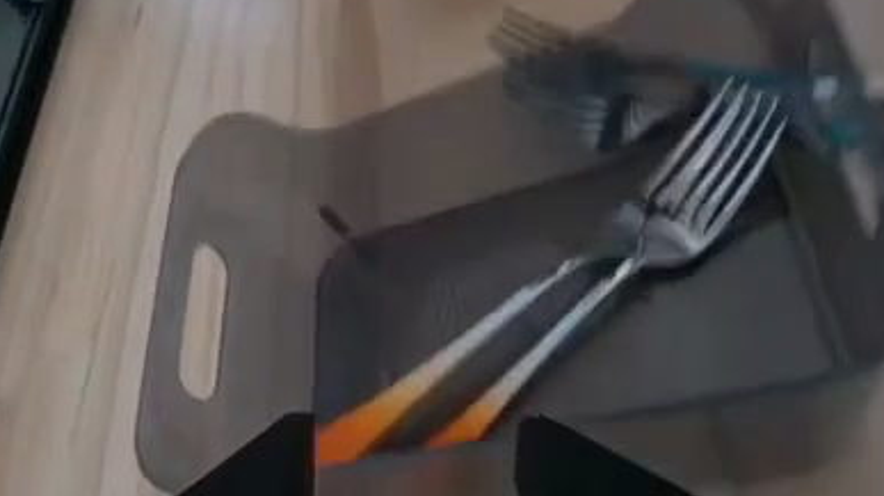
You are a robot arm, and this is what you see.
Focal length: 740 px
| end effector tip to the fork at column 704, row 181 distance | 0.180 meters |
